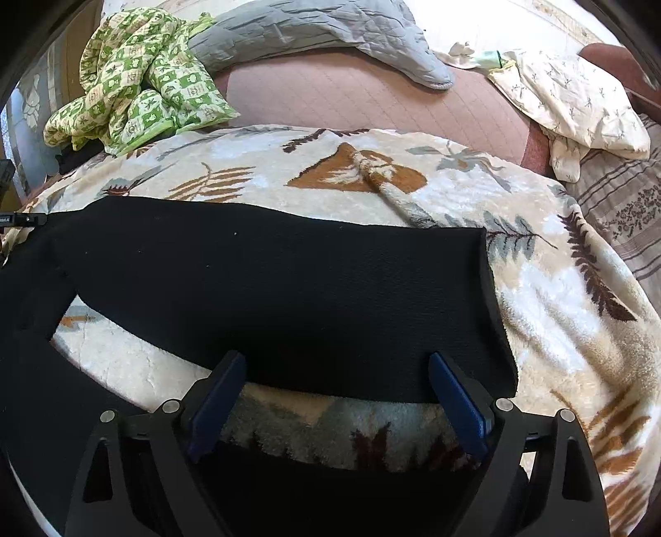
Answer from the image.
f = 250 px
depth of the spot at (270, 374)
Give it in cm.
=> Depth: 10.7 centimeters.
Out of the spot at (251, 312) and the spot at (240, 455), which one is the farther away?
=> It's the spot at (251, 312).
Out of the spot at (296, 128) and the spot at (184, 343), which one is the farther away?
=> The spot at (296, 128) is further away.
